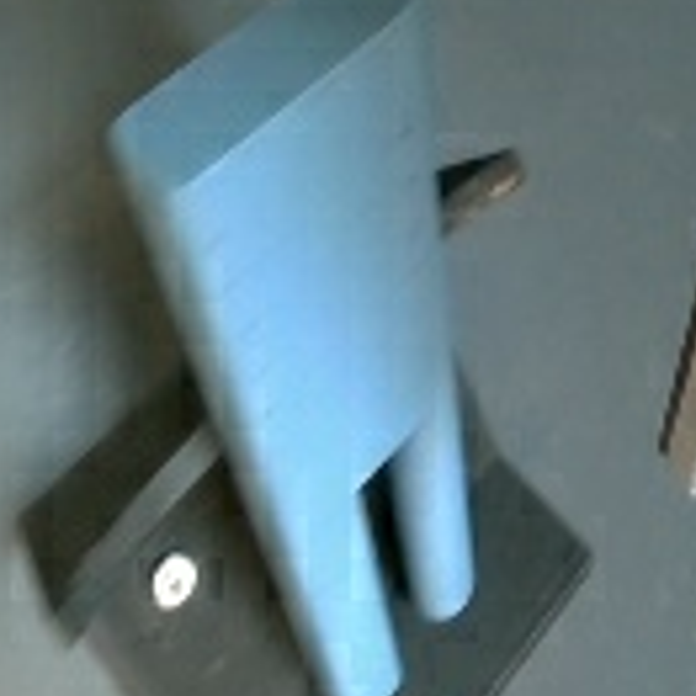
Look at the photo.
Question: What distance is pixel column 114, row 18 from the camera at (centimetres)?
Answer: about 22.3 centimeters

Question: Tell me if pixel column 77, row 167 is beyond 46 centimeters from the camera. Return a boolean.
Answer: false

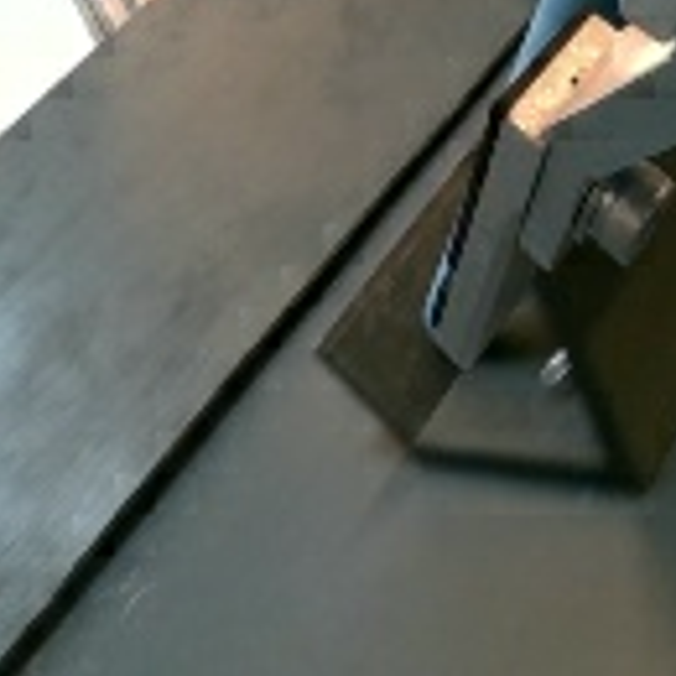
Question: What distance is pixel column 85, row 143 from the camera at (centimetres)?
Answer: about 46.2 centimeters

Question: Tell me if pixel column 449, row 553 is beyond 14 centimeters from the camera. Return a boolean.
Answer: true

